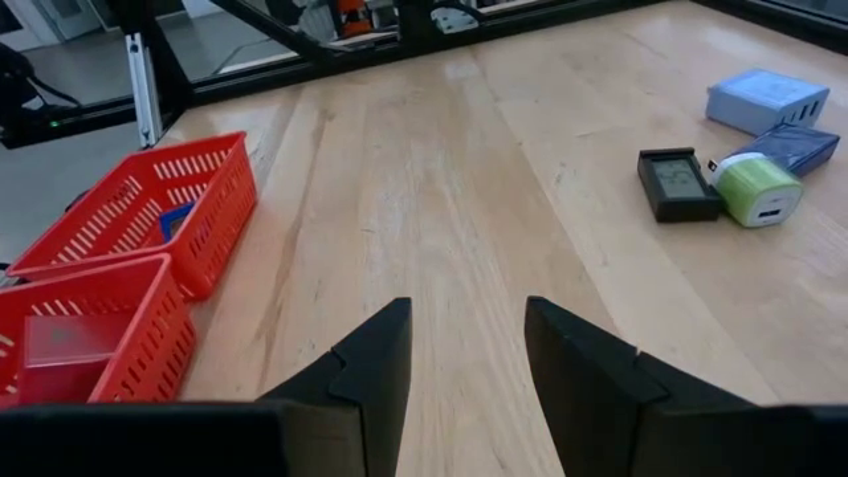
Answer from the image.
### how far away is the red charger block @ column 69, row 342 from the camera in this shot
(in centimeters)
20.9 cm

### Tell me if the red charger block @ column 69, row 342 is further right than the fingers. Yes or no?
no

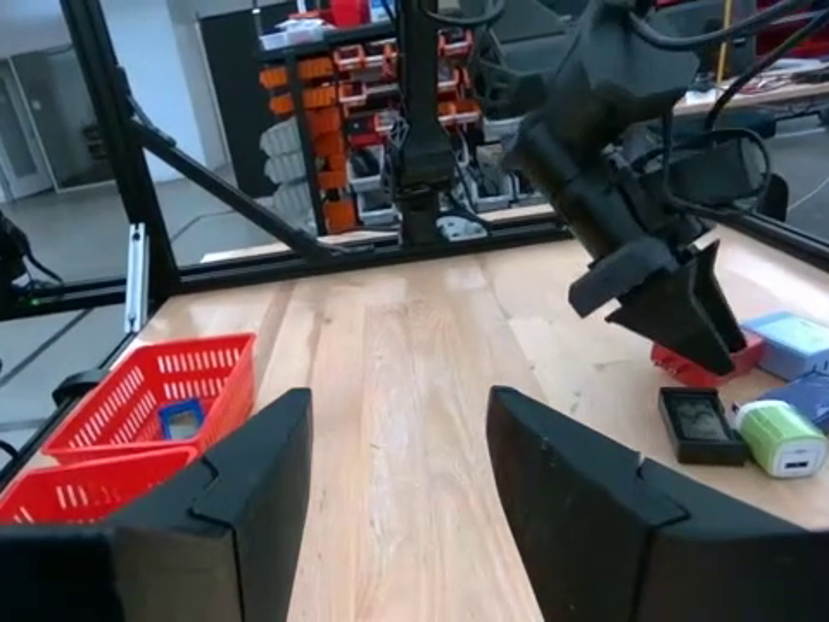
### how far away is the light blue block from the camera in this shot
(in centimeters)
36.9 cm

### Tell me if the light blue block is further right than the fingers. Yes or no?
yes

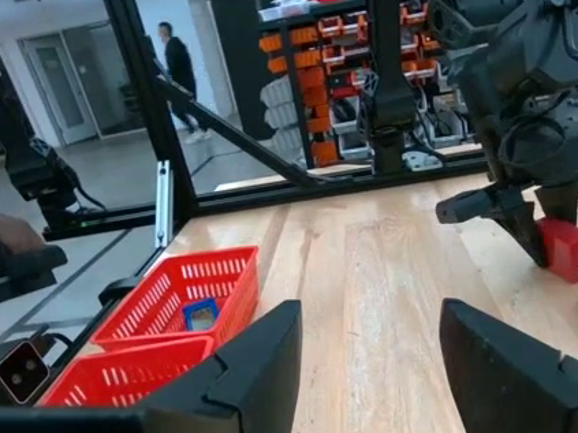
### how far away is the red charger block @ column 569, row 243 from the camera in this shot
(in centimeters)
39.1 cm

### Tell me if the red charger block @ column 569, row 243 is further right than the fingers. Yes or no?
yes

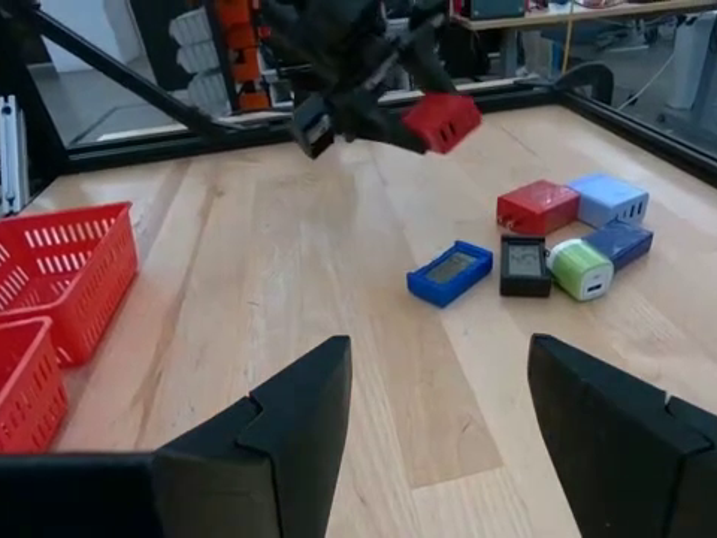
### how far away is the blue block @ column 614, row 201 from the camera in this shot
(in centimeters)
39.3 cm

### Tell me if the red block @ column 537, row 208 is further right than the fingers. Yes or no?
yes

